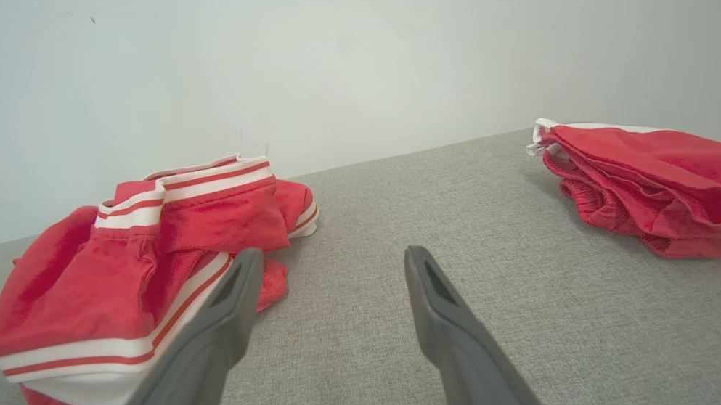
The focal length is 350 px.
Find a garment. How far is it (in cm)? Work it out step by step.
Pixel: (111, 281)
Edges: (15, 382), (258, 158)
Apparent span = sqrt((258 - 15)**2 + (382 - 158)**2) = 330 px
Physical span ~ 18.5 cm
Distance = focal length * physical span / apparent span = 350 * 18.5 / 330 = 19.6 cm
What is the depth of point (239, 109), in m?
0.581
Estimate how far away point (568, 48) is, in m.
0.546
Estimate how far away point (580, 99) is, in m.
0.586
